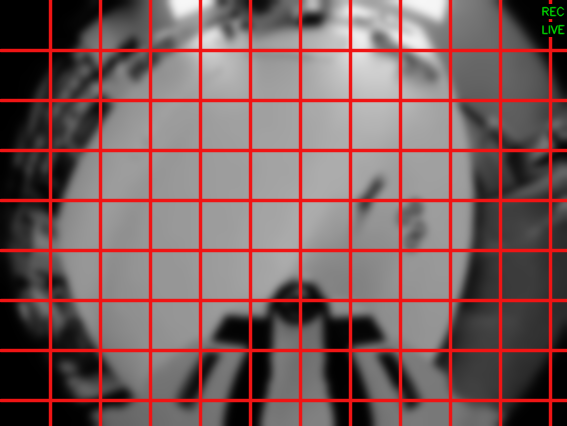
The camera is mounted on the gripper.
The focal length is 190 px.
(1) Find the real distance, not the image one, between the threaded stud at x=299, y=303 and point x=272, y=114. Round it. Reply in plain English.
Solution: A straight line from the threaded stud at x=299, y=303 to point x=272, y=114 would be 0.26 m long.
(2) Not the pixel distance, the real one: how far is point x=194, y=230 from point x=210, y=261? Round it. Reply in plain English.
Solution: Point x=194, y=230 and point x=210, y=261 sit about 0.05 m from each other.
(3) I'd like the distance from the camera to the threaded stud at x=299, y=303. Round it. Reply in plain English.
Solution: From the viewpoint of this photo, the threaded stud at x=299, y=303 is 0.12 m away.
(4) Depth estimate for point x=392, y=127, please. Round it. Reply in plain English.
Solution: Point x=392, y=127 lies at roughly 0.24 m from the camera.
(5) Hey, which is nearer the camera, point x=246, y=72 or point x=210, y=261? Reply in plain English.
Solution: Point x=246, y=72 and point x=210, y=261 differ in depth, and the closer of them is point x=210, y=261.
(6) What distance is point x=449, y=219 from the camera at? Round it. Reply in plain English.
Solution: From the lens, point x=449, y=219 is about 0.19 m away.
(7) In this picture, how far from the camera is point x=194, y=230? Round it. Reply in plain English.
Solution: The camera is separated from point x=194, y=230 by 0.21 m.
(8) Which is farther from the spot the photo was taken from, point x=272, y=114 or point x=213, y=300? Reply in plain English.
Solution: Of point x=272, y=114 and point x=213, y=300, the more remote from the camera is point x=272, y=114.
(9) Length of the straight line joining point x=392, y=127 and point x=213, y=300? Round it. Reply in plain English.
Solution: The distance separating point x=392, y=127 and point x=213, y=300 is roughly 0.34 m.
